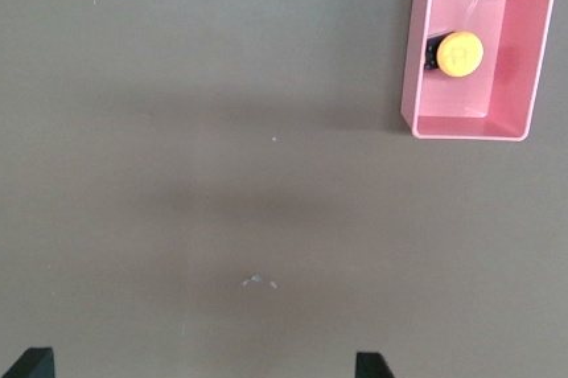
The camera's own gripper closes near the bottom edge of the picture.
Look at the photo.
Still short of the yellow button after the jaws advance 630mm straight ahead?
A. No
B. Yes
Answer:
A
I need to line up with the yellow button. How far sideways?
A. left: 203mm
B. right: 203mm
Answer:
B
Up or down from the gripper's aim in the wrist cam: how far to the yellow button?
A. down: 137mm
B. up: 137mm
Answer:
B
